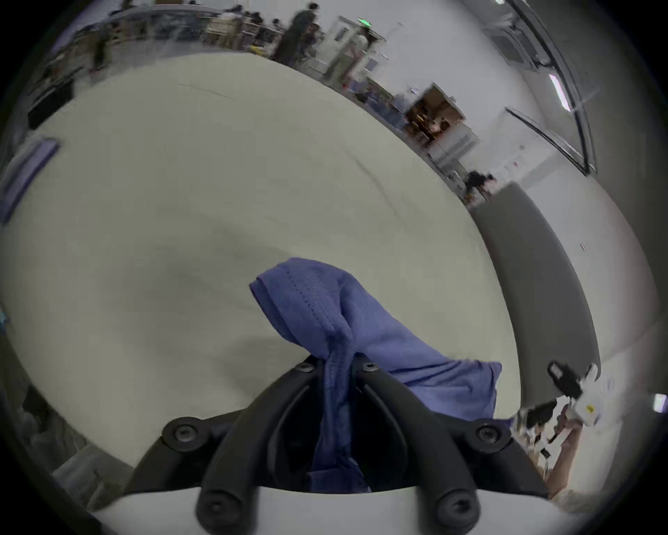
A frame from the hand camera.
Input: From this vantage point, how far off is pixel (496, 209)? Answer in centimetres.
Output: 111.8
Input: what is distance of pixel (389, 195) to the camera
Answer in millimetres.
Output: 456
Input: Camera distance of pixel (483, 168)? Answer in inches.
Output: 224.6
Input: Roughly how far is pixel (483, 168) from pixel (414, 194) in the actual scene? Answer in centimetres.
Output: 842.4
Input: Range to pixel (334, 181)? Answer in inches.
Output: 13.5
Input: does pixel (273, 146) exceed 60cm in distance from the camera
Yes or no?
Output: no
